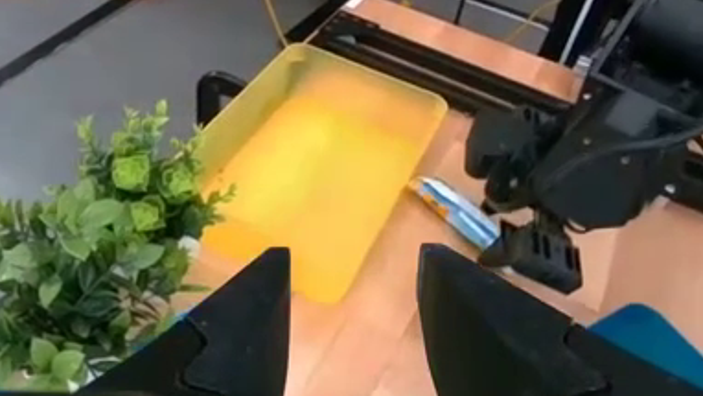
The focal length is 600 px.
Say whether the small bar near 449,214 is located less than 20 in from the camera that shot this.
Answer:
nope
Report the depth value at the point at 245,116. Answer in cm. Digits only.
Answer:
62.1
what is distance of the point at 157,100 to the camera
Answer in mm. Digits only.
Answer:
1885
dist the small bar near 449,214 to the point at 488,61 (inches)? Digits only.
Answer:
11.5
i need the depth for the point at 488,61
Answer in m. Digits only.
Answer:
0.808
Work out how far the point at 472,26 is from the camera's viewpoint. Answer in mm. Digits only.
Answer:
2355
